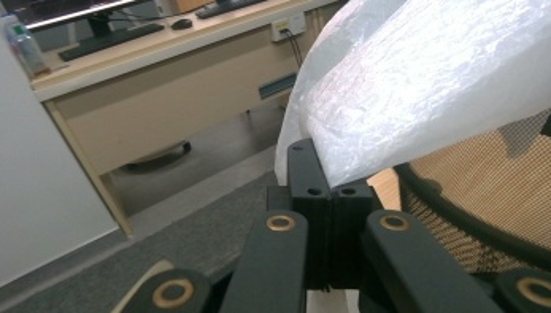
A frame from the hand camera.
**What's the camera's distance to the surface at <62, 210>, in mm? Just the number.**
1344

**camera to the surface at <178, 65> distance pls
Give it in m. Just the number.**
1.377

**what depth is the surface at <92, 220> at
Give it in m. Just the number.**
1.423

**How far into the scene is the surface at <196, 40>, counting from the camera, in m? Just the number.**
1.344

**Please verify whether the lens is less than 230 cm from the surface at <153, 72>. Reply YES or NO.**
YES

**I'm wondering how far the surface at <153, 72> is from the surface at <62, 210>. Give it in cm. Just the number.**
63.9

